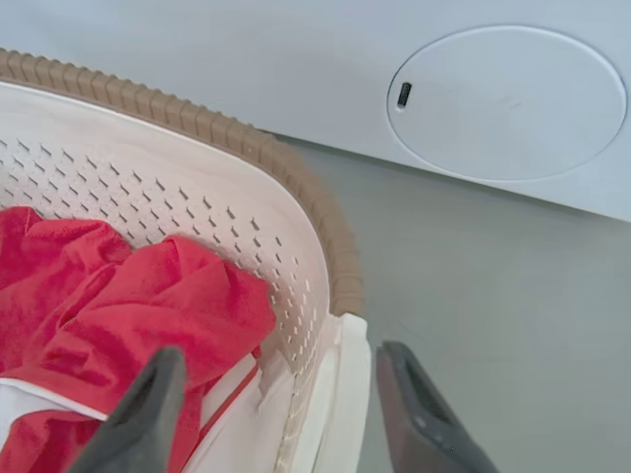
As the crow flies, the surface at column 500, row 278 to the surface at column 614, row 428 is 10.2 centimeters.
The surface at column 596, row 360 sits deeper in the scene than the surface at column 238, row 12, by 6.7 centimeters.
Relative to the camera, the surface at column 552, row 431 sits at a depth of 27.0 centimeters.
A straight line from the surface at column 238, row 12 to the surface at column 552, row 431 would be 27.1 centimeters long.
Measured from the camera, the surface at column 241, row 169 is 19.2 centimeters away.
The distance from the camera to the surface at column 614, row 428 comes out to 27.0 centimeters.
